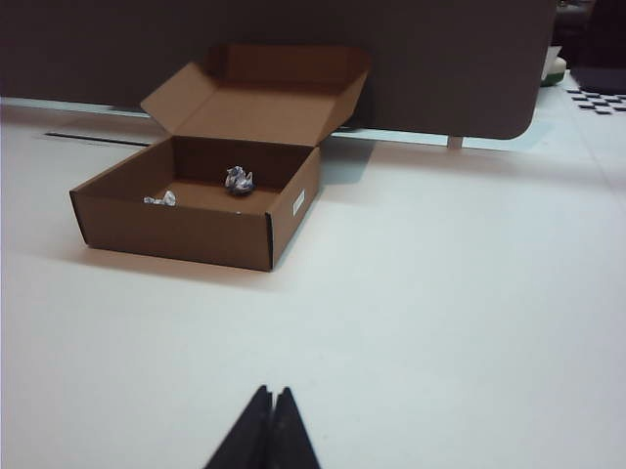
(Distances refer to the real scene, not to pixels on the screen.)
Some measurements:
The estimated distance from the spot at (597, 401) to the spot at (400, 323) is 0.140 m.
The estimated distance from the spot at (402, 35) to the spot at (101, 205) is 0.474 m.
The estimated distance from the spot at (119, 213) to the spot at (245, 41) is 0.428 m.
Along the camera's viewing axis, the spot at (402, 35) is 0.646 m out.
